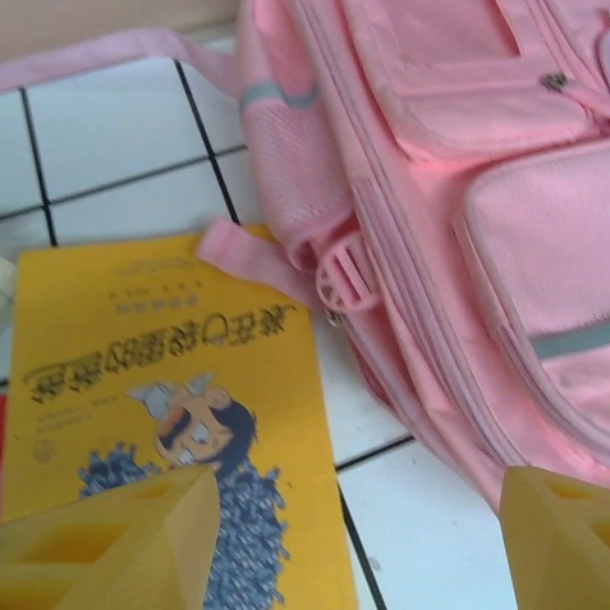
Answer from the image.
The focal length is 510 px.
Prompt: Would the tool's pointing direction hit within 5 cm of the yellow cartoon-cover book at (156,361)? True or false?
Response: False.

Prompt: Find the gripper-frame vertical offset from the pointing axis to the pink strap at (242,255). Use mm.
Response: The up/down move of the end effector in its own frame that lines it up with the pink strap at (242,255) is 22 mm down.

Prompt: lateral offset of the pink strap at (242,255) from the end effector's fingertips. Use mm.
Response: My estimate is 60 mm to the left.

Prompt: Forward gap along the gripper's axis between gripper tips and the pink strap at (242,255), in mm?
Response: Still 181 mm.

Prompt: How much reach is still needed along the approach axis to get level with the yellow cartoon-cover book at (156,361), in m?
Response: 0.135 m ahead.

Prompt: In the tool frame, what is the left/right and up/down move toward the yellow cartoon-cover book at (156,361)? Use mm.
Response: The gripper should go 96 mm to the left and 59 mm down.

